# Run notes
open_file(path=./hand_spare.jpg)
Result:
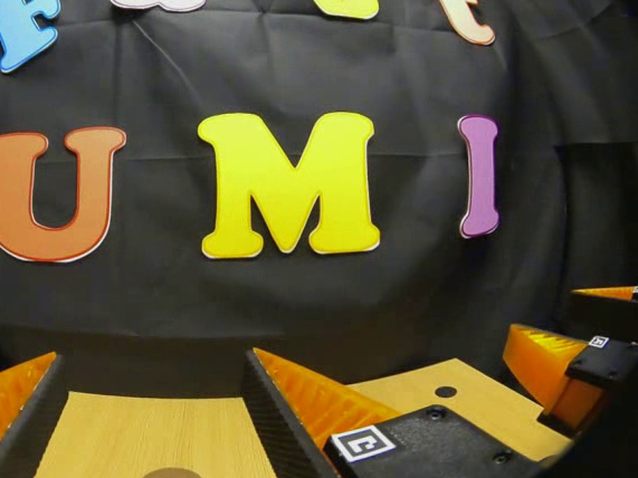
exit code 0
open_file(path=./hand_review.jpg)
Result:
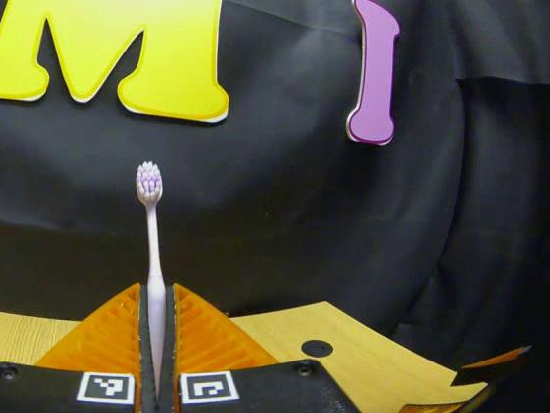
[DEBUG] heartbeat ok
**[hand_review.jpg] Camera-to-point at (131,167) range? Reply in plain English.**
Maybe 0.371 metres.

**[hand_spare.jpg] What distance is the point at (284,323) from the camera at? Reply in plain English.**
It's 0.561 metres away.

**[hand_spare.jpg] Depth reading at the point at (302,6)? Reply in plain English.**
0.688 metres from the camera.

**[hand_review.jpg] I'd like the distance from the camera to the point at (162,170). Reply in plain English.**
I'd say 0.395 metres.

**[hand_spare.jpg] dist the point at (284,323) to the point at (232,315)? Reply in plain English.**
Roughly 0.086 metres.

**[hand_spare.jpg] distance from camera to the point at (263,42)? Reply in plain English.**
It's 0.616 metres away.

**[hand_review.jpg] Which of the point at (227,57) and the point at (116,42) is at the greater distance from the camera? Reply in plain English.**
The point at (227,57) is more distant.

